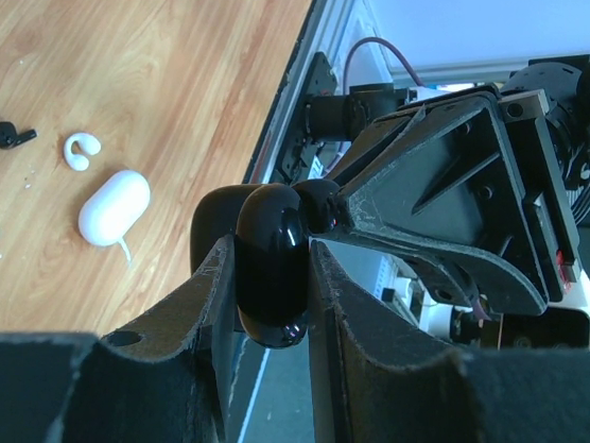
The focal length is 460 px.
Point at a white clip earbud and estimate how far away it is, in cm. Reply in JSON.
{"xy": [89, 146], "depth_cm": 33.8}
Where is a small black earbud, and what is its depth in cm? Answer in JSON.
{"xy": [2, 130], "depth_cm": 28.6}
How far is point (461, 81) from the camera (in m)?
0.868
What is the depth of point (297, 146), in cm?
60.9
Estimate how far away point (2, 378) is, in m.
0.033
